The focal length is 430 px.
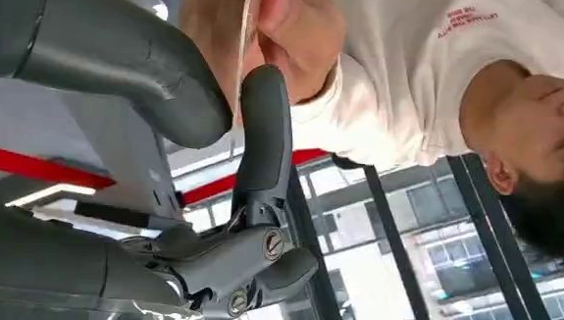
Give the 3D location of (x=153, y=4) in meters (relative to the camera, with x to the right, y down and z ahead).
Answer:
(-0.543, -0.656, 1.730)

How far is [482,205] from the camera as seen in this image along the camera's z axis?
3.02 meters

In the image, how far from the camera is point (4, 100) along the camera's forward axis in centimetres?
203.4

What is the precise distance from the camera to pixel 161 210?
44.54 inches

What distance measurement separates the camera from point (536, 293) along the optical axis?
2.89 m

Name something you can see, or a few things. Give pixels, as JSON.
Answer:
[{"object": "card", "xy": [252, 1]}]

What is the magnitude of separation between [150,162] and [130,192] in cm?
12.5

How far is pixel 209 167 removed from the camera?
12.296ft

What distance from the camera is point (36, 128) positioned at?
2408 millimetres

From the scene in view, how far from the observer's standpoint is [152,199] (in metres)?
1.11

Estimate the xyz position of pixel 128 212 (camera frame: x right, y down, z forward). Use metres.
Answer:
(-0.397, 0.135, 1.060)

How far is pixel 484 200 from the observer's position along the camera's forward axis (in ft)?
9.94
